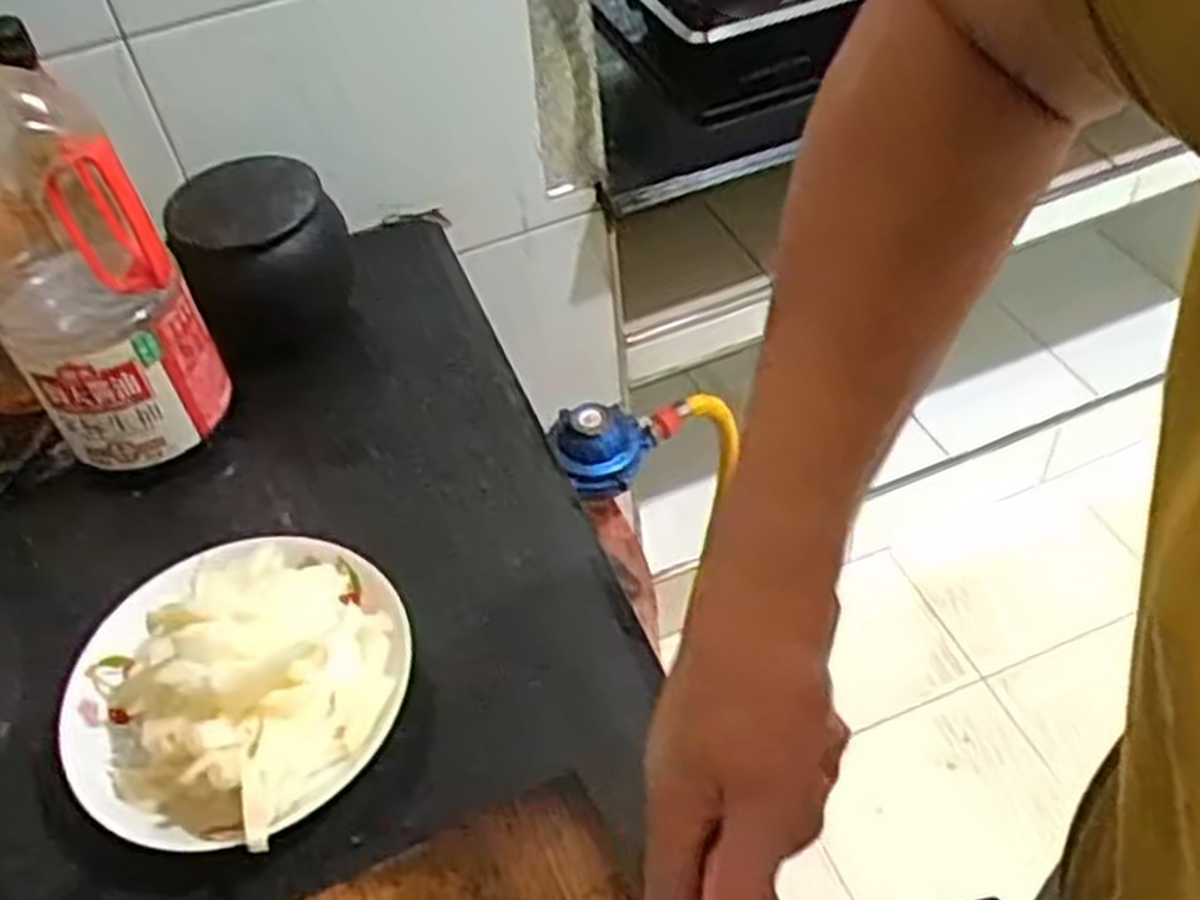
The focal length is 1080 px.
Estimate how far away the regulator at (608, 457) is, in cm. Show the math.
Edge pixels: (553, 422), (636, 474)
Physical size ≈ 7.8 cm
Size in pixels = sqrt((636 - 553)^2 + (474 - 422)^2) = 98 px
Depth = focal length * physical size / size in pixels = 1080 * 7.8 / 98 = 86.0 cm
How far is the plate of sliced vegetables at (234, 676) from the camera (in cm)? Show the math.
Edge pixels: (63, 691), (408, 689)
Physical size ≈ 18.0 cm
Size in pixels = sqrt((408 - 63)^2 + (691 - 689)^2) = 345 px
Depth = focal length * physical size / size in pixels = 1080 * 18.0 / 345 = 56.3 cm
